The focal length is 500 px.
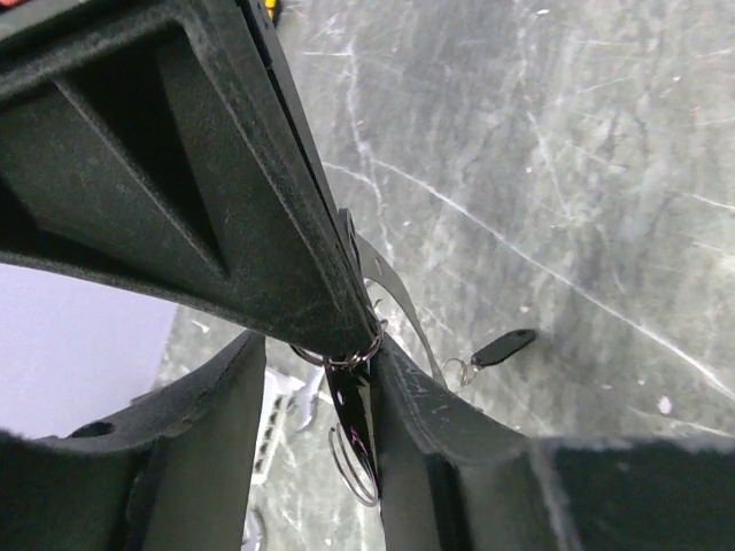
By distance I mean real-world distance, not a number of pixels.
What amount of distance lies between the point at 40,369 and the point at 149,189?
0.61 m

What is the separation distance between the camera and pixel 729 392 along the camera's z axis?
0.25 m

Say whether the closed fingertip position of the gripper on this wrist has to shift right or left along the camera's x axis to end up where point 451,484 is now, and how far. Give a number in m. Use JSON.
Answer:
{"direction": "right", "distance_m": 0.023}

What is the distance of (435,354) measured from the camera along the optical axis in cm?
36.6

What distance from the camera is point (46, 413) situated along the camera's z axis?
57.8cm

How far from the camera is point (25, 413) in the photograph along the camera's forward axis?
56.2cm

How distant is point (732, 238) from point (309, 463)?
337 millimetres

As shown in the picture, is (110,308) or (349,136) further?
(110,308)

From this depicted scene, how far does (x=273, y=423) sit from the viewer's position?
0.45 meters

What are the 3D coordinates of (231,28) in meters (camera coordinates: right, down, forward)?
(-0.020, -0.035, 0.070)

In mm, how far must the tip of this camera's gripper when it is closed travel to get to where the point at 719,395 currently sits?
216

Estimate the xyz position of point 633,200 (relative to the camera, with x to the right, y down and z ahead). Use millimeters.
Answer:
(157, -44, 301)

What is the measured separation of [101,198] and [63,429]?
25.14 inches

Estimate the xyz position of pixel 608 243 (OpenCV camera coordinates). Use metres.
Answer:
(0.143, -0.019, 0.305)

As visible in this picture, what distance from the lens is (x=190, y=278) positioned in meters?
0.10

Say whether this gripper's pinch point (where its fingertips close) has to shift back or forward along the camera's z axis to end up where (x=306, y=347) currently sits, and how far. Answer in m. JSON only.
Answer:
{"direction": "back", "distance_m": 0.034}

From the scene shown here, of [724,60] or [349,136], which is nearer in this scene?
[724,60]

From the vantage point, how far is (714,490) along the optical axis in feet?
0.11

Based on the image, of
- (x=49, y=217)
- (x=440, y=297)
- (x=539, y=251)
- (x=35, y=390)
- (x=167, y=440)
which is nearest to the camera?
(x=167, y=440)

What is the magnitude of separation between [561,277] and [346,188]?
23.6 centimetres

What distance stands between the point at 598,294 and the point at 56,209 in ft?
0.94

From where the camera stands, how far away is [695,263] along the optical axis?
271mm

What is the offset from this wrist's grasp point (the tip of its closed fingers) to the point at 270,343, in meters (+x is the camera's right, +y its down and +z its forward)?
(-0.085, 0.052, 0.356)

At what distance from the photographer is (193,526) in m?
0.07

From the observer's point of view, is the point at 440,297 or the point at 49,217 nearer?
the point at 49,217

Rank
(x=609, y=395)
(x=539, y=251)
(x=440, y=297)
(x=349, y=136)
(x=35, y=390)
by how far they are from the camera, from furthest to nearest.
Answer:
(x=35, y=390) → (x=349, y=136) → (x=440, y=297) → (x=539, y=251) → (x=609, y=395)

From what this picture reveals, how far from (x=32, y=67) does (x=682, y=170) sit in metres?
0.32
